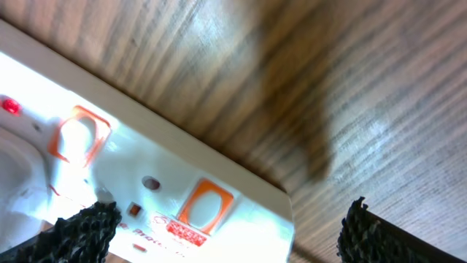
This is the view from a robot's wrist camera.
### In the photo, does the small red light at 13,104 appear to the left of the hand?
Yes.

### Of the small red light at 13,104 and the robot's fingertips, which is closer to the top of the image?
The small red light at 13,104.

